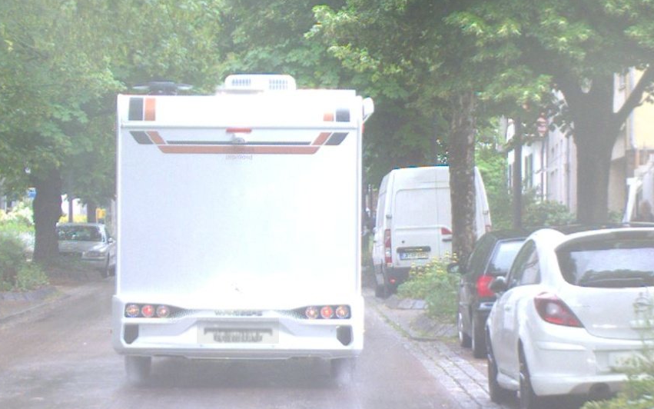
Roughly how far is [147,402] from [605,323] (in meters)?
5.08

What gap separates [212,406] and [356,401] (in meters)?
1.29

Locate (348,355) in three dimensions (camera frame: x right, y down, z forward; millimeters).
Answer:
(190, 1307, 22990)

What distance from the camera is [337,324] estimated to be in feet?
75.1

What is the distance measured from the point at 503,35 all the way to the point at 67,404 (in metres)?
11.1

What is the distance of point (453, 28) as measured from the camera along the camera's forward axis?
106ft

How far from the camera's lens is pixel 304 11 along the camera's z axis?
33745 mm

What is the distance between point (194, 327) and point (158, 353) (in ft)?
1.28

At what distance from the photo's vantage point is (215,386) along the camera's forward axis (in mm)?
23329

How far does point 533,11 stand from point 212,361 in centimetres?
923

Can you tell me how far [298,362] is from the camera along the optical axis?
23.1 meters

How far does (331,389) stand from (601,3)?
9.47 metres

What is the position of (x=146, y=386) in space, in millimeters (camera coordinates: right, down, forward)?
(-1607, 1608, 23414)

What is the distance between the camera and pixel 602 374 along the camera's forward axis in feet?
62.5

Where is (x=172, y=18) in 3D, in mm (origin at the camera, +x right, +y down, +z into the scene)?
(-2476, -2965, 42305)

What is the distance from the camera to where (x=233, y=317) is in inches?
906

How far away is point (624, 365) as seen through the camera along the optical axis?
19075mm

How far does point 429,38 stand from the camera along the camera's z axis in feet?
107
